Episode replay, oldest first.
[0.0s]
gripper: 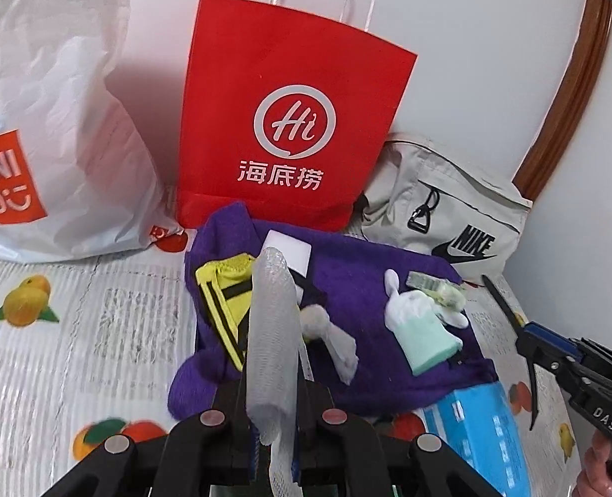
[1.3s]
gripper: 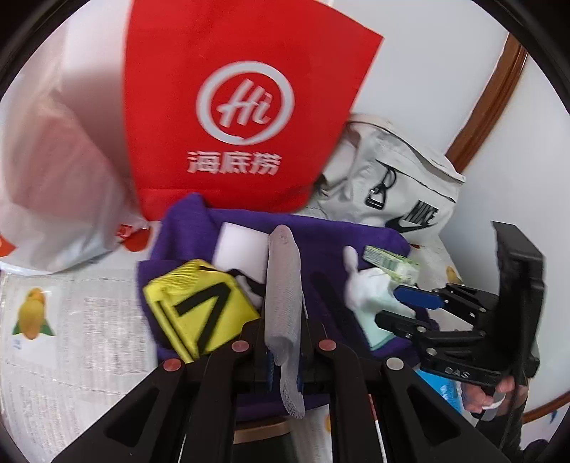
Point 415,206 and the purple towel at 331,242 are 158 mm apart.
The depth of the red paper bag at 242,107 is 163 mm.
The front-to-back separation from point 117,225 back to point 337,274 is 76 mm.
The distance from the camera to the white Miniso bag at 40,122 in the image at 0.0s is 142 mm.
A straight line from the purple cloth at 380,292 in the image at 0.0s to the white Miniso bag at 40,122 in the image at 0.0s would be 396 mm long.
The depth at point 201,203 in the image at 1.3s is 226 mm.
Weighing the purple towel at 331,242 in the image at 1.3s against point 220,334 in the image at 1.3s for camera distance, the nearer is point 220,334 in the image at 1.3s.
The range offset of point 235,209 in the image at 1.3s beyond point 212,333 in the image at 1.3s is 82 mm.
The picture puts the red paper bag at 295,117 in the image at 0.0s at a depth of 294 mm.
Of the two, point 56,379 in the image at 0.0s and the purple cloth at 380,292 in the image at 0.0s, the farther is the purple cloth at 380,292 in the image at 0.0s.
